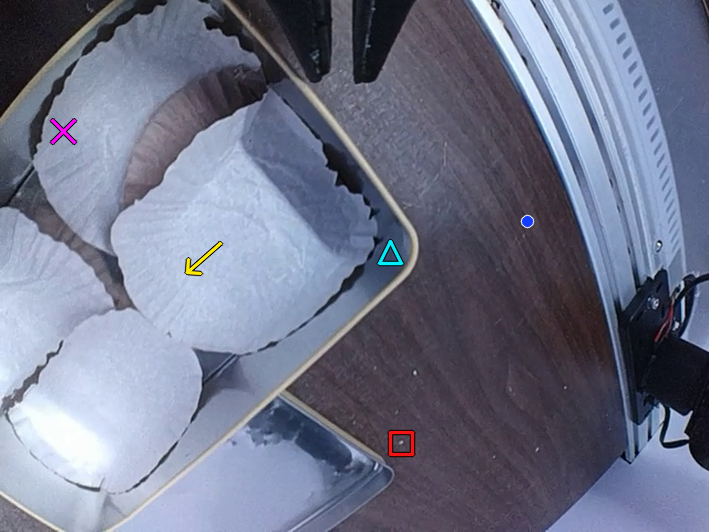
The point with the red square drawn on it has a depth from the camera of 20.3 centimeters.
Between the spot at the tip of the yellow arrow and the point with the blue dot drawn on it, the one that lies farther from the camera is the point with the blue dot drawn on it.
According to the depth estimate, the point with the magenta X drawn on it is 9.3 centimeters from the camera.
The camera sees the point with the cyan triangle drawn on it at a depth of 13.8 centimeters.
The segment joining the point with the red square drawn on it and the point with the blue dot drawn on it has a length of 14.5 centimeters.
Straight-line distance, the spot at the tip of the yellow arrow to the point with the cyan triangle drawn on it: 7.2 centimeters.
